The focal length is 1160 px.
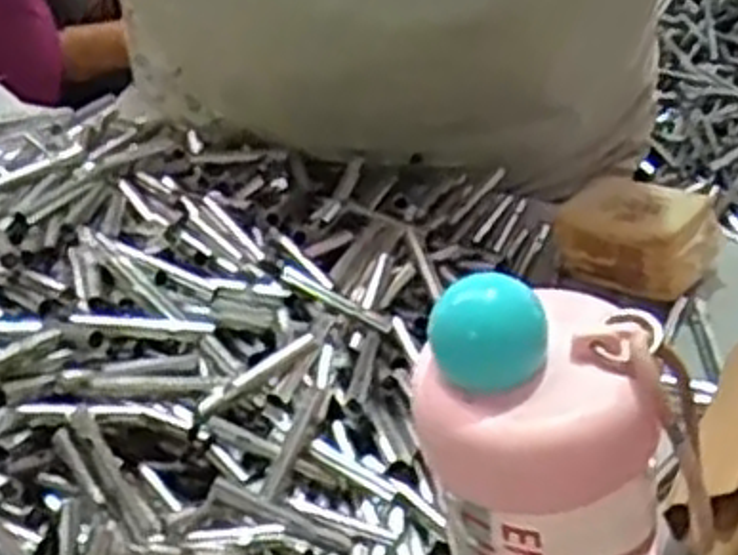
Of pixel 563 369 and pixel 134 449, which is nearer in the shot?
pixel 563 369

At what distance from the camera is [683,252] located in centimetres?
62.5

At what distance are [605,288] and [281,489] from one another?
0.755 ft

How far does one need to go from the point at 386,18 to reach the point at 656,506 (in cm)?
28.6

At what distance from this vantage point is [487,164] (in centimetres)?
76.9

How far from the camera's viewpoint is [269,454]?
54.0 centimetres

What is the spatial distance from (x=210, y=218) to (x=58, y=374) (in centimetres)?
15.8

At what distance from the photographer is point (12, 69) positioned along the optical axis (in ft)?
4.54

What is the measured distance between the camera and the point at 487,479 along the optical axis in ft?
1.32

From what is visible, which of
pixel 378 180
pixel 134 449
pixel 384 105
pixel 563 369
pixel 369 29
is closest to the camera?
pixel 563 369

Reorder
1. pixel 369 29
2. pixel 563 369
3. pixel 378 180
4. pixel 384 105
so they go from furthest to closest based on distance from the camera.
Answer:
pixel 378 180, pixel 384 105, pixel 369 29, pixel 563 369

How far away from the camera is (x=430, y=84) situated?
0.66 m

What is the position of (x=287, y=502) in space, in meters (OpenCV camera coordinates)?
(-0.037, 0.102, 0.528)

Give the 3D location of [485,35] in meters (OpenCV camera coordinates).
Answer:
(0.062, -0.128, 0.613)

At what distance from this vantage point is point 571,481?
39.9cm

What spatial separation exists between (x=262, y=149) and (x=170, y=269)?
18.8 cm

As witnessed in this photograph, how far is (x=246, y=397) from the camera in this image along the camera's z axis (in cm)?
55.8

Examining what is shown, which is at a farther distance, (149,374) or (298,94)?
(298,94)

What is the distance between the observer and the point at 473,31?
60.9 centimetres

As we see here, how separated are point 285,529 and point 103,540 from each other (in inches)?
2.95

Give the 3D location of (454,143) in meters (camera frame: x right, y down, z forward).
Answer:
(0.054, -0.085, 0.734)

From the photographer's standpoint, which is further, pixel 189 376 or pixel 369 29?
pixel 369 29

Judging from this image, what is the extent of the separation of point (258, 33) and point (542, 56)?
0.17 m
